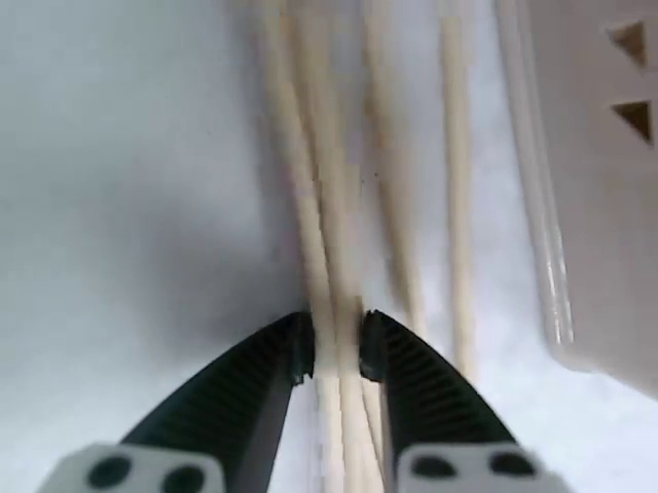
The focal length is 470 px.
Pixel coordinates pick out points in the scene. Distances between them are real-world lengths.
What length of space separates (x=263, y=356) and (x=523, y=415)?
0.127 meters

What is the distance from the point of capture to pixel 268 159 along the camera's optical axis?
0.440 feet

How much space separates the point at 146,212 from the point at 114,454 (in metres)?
0.065

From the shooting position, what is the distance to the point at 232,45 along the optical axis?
125 millimetres

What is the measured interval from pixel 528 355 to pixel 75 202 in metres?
0.164

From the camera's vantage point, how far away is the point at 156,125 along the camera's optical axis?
12.0 centimetres

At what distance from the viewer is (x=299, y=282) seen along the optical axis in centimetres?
14.1

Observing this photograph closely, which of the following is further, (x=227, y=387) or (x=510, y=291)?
(x=510, y=291)

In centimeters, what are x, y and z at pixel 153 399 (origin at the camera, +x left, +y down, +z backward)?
(4.9, 4.6, -13.5)

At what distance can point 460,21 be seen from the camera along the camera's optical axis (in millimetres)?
145

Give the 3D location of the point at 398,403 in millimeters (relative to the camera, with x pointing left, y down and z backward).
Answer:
(-15, 33, -94)

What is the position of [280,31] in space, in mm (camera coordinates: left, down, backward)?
(12, -57, -128)

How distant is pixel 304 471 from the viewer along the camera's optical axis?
151 millimetres

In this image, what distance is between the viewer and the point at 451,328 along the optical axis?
0.550ft

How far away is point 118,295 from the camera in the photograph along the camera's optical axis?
0.412ft

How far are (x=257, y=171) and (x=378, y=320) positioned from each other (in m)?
0.054

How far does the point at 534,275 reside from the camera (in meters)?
0.174

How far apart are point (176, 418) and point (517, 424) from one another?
14.9 cm

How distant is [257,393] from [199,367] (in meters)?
0.047

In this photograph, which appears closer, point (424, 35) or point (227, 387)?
point (227, 387)
